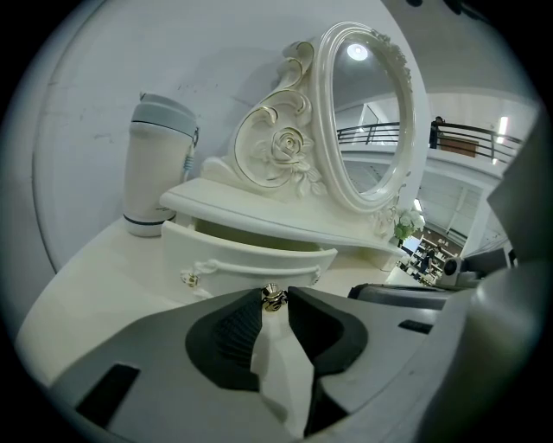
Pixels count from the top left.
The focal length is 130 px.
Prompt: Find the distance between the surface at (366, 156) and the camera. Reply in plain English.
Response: From the viewpoint of this photo, the surface at (366, 156) is 316.8 centimetres away.

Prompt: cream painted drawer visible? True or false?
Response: true

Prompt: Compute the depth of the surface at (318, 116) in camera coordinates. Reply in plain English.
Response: The distance between the lens and the surface at (318, 116) is 19.7 centimetres.

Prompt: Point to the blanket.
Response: The camera can't see the blanket from here.

